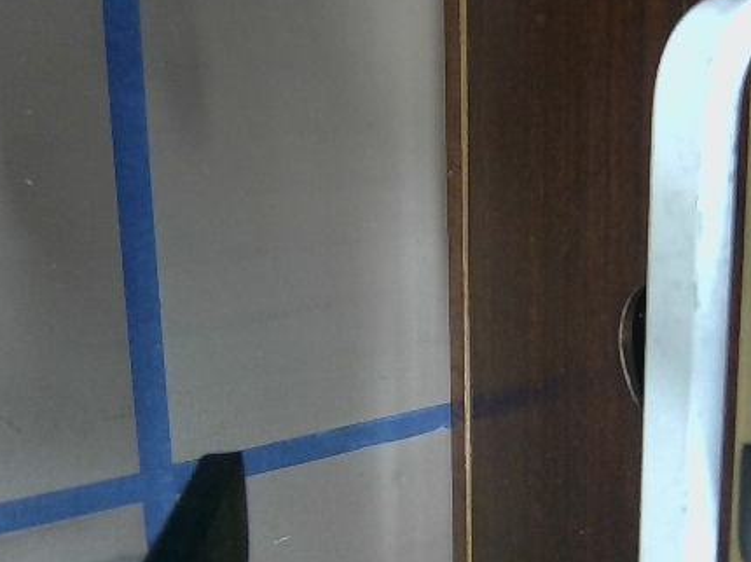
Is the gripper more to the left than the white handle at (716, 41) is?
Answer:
yes
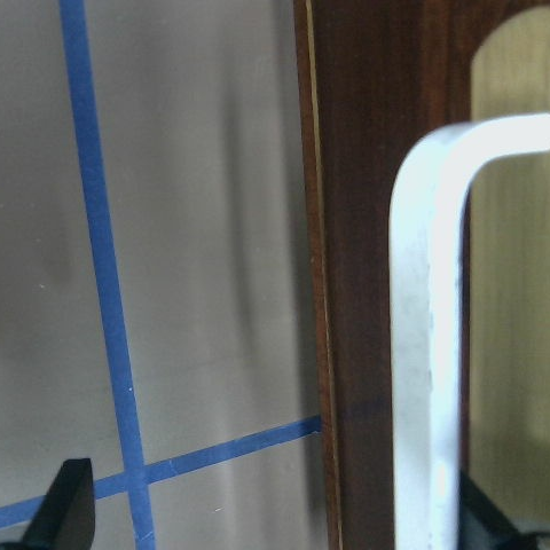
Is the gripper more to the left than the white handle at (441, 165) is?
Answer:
yes
